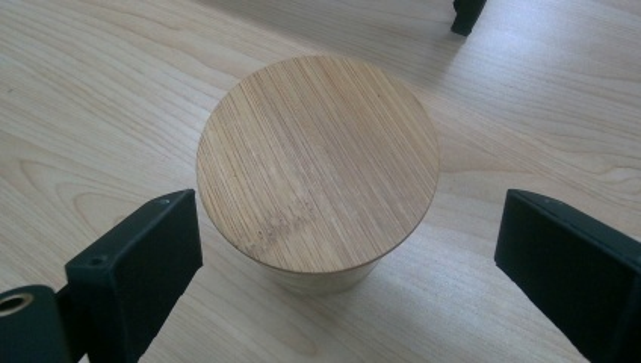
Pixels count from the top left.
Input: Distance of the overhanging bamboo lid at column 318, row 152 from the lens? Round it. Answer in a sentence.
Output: The overhanging bamboo lid at column 318, row 152 is at a depth of 0.10m.
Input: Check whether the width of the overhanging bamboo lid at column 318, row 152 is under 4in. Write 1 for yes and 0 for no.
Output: 1
